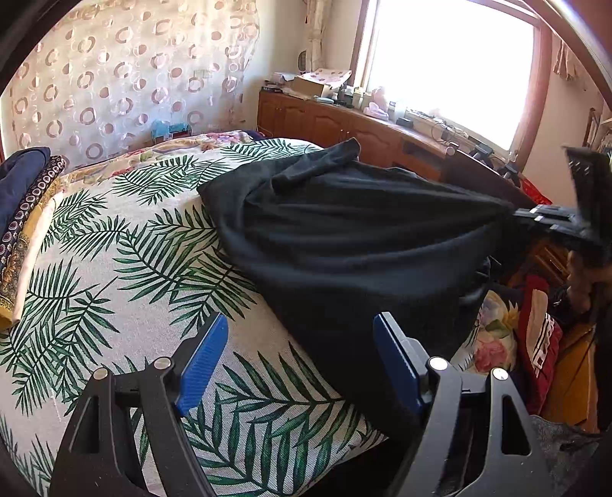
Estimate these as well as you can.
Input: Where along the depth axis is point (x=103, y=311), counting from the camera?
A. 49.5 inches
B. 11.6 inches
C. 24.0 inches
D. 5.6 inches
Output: D
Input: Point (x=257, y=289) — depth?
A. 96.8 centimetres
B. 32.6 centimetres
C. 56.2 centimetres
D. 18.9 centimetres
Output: D
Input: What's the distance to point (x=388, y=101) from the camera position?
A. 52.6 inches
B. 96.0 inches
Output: A
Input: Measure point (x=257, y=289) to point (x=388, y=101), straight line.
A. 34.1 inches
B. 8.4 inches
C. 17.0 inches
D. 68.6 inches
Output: D
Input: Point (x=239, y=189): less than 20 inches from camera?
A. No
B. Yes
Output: B
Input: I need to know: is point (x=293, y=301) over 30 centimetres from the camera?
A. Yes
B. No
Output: B
